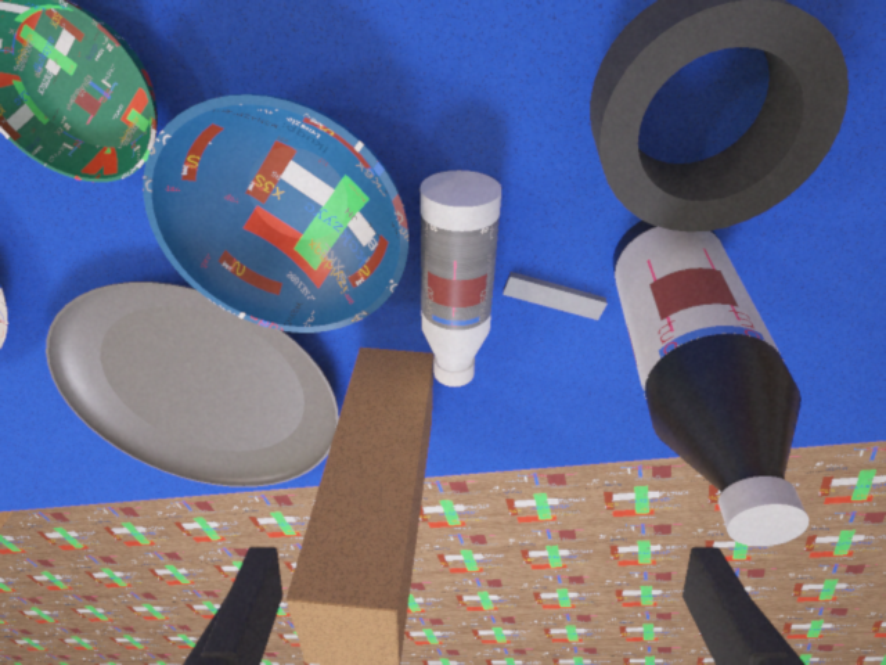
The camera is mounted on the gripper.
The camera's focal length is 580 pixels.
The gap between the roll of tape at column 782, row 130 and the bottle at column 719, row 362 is 0.5 in.
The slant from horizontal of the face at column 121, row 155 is 61°.
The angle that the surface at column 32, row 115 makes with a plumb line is 31°.
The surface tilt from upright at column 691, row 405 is 27°.
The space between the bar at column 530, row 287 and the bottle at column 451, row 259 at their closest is 0.5 in.
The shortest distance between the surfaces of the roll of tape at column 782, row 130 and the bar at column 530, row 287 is 3.3 in.
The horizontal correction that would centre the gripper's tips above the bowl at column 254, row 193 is 5.2 in.
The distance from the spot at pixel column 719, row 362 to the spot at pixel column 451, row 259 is 6.2 in.
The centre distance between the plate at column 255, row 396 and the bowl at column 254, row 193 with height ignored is 8.5 in.
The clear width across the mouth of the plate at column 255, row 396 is 9.4 in.
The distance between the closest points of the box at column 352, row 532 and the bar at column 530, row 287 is 3.2 in.
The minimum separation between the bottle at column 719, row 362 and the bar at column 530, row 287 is 0.6 in.
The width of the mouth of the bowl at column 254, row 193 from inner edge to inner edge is 5.8 in.
